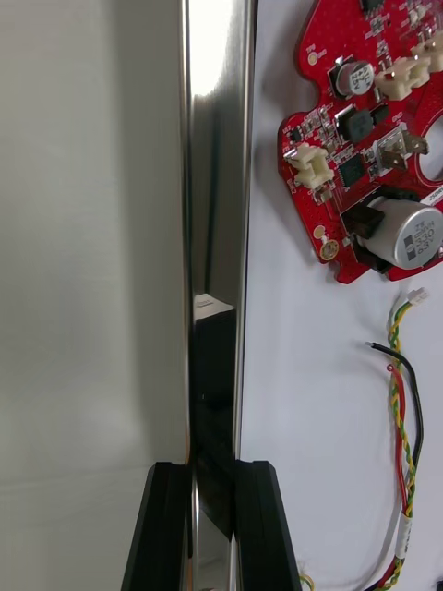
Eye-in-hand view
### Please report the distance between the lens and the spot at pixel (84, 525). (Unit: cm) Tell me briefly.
It's roughly 12 centimeters from the lens.

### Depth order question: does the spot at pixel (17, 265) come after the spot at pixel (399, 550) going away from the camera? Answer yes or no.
no

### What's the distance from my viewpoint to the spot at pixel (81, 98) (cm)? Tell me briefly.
Maybe 8 centimeters.

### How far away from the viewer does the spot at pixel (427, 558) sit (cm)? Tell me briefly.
It's about 19 centimeters away.

